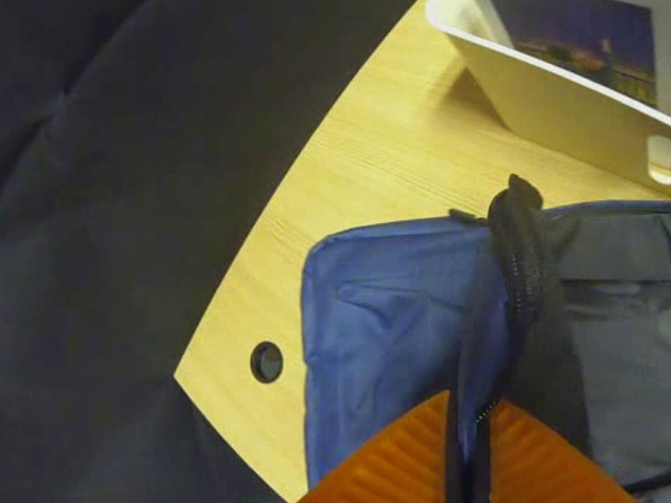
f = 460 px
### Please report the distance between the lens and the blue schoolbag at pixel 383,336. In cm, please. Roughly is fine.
37 centimetres

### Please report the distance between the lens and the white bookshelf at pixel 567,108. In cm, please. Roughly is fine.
31 centimetres

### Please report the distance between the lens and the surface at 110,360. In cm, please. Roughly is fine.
51 centimetres

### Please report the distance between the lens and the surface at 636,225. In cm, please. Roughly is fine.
30 centimetres

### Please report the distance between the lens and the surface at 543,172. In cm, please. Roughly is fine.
42 centimetres

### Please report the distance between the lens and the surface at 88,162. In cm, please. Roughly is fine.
38 centimetres

